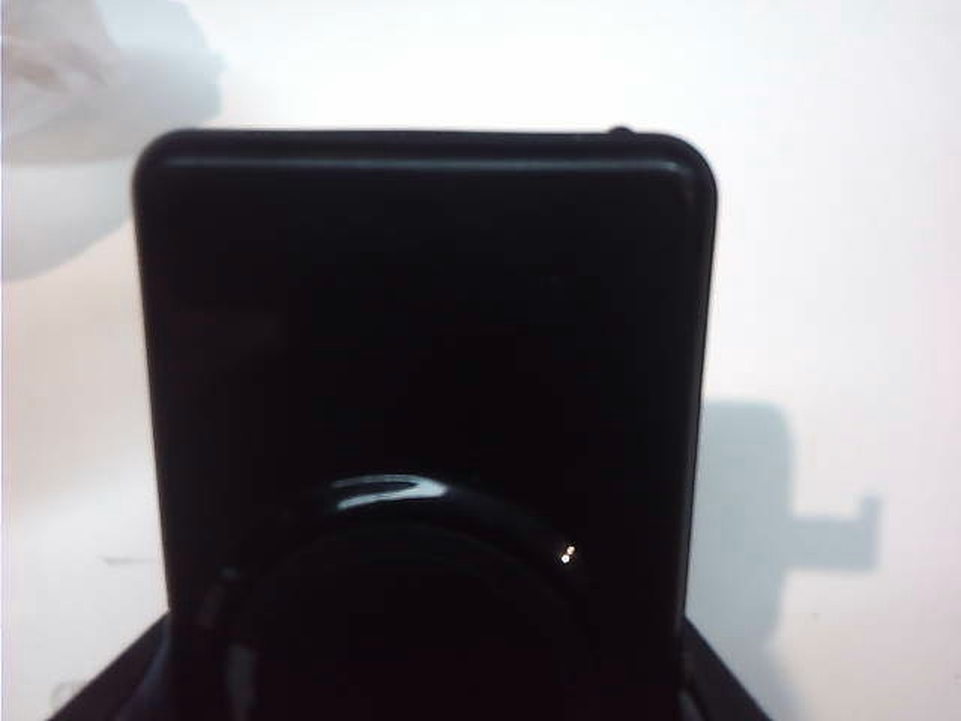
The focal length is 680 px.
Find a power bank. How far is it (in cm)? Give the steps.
Pixel: (421, 391)
Edges: (153, 425), (698, 425)
Size in pixels = 698 - 153 = 545 px
Real size ~ 7.0 cm
Distance from the camera = focal length * real size / size in pixels = 680 * 7.0 / 545 = 8.7 cm
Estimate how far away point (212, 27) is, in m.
0.20
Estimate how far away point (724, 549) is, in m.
0.19
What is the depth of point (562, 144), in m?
0.08
